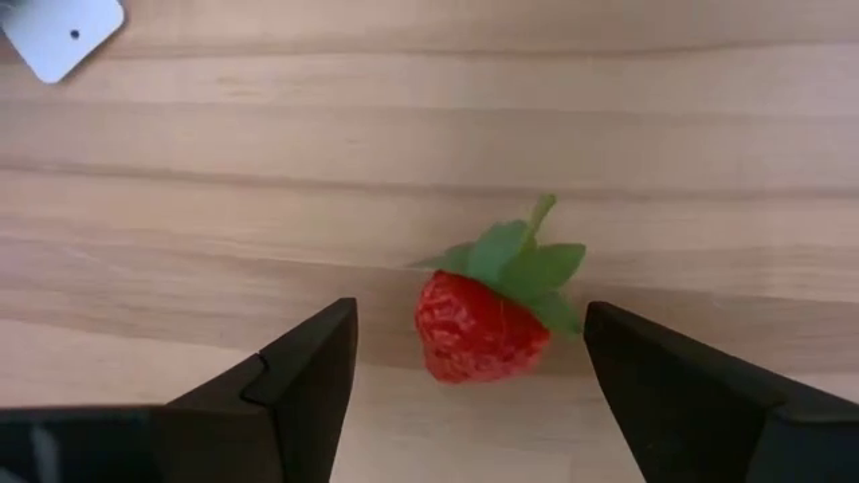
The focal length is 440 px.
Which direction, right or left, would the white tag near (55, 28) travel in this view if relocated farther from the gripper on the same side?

left

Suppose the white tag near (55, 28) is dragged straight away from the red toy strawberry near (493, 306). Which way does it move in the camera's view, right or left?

left

